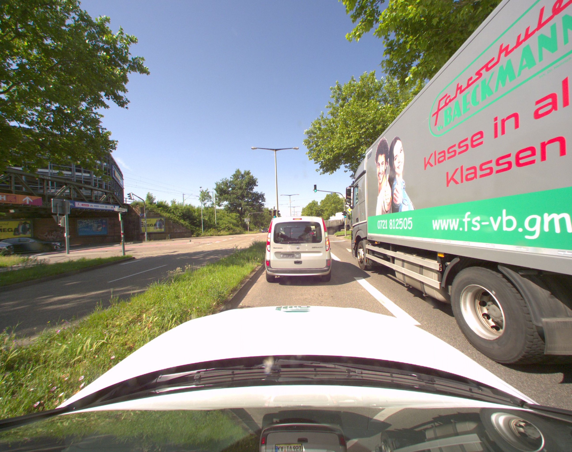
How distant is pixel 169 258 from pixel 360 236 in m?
11.2

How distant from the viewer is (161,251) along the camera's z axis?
18.5 m

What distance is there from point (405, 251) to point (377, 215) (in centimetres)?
132

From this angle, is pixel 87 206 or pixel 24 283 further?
pixel 87 206

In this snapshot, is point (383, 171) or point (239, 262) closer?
point (383, 171)

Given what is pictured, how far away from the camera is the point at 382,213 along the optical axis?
524 centimetres

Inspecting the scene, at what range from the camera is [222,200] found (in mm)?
72112

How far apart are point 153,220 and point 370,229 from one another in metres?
42.8

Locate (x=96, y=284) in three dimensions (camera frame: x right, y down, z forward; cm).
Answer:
(-613, 186, 679)

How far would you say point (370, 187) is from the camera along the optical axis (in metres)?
6.16

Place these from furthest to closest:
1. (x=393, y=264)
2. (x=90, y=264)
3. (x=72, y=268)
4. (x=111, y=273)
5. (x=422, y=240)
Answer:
(x=90, y=264) → (x=72, y=268) → (x=111, y=273) → (x=393, y=264) → (x=422, y=240)

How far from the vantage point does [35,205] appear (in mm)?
24579

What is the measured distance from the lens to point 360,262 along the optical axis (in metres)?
7.44

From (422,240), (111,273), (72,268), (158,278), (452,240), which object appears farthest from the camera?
(72,268)

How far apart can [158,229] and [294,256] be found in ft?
138

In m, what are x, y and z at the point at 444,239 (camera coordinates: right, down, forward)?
(2.26, 0.21, 3.12)

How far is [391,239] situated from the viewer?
15.4 feet

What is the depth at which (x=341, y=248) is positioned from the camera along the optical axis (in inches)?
548

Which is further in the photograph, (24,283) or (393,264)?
(24,283)

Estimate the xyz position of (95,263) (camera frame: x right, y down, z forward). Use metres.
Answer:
(-9.69, 1.90, 10.65)

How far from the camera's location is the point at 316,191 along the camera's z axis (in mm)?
23953

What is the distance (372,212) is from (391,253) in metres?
1.42

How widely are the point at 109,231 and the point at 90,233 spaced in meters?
2.32
